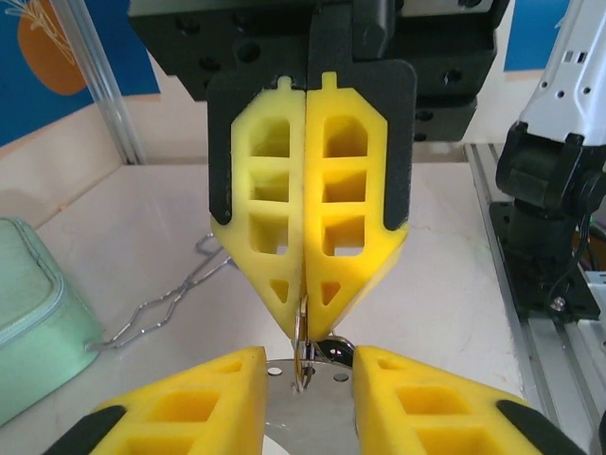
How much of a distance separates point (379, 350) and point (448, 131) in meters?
0.09

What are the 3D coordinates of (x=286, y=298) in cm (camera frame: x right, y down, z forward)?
(-0.4, 1.8, 9.5)

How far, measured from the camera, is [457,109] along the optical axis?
123 mm

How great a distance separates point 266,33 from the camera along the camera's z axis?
98mm

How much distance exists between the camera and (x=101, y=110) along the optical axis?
31.17 inches

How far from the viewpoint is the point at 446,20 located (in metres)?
0.10

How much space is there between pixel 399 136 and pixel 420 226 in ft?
1.41

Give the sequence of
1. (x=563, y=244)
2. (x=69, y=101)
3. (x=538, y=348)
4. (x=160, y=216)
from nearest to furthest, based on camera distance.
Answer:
(x=538, y=348)
(x=563, y=244)
(x=160, y=216)
(x=69, y=101)

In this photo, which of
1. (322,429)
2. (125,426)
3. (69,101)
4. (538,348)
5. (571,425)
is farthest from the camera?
(69,101)

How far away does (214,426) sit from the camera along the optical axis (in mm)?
60

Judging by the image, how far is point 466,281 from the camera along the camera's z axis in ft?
1.33

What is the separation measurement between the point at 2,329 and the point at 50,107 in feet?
1.75

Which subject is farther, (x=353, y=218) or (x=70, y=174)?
(x=70, y=174)

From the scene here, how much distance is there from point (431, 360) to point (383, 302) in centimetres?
7.9

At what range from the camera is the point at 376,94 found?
8.6cm

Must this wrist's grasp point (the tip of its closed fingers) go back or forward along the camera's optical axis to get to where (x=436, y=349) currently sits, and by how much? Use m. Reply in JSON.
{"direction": "forward", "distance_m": 0.247}

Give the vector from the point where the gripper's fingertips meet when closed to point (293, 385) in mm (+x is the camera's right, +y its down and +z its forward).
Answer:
(-5, 9, 10)

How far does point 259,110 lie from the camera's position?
3.58 inches

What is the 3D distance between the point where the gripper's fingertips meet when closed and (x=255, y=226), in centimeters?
3.8

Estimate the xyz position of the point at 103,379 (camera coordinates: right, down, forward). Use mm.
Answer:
(-195, 149, 360)

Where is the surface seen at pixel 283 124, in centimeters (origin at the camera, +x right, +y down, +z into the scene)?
(-0.5, -2.5, 9.2)

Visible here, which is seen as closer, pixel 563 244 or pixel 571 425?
pixel 571 425

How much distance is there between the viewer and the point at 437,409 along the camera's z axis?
0.07 meters

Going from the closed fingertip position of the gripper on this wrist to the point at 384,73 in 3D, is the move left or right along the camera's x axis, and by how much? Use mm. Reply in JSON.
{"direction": "right", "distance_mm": 17}

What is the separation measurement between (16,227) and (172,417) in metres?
0.51

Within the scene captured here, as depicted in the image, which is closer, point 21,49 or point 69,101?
point 21,49

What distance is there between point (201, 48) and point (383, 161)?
0.06 m
